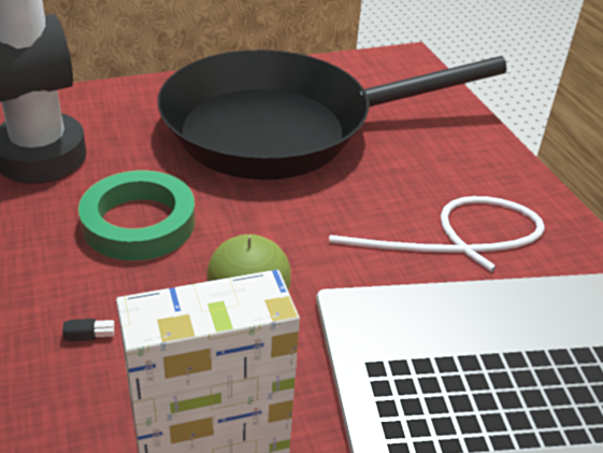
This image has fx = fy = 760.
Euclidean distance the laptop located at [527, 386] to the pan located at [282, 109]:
46.1 cm
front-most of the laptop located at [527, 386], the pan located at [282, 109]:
the laptop
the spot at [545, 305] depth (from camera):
67.8 cm
